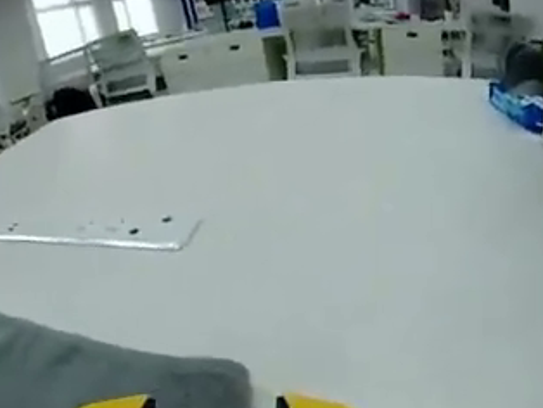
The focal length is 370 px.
The depth at the point at (201, 396) is 17.2 centimetres.
In camera coordinates, the point at (402, 296) has a depth of 22.6 centimetres.
From the viewpoint of this photo, the point at (303, 40) is 236.3 centimetres away.
Behind the point at (44, 166), at a greater camera distance, sits the point at (66, 132), by 21.3 centimetres.
From the point at (66, 132) to the point at (201, 396) it is 83.1 centimetres.
The distance from the camera to the point at (467, 391) is 15.8 centimetres.
The range from the camera to the point at (407, 396) is 16.3 centimetres.
